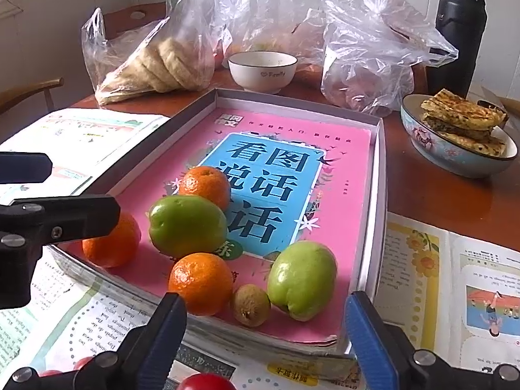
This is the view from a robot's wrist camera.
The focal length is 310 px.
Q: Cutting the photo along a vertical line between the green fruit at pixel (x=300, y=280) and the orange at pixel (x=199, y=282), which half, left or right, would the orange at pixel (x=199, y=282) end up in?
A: Left
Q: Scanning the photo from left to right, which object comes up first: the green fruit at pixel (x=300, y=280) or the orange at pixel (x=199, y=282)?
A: The orange
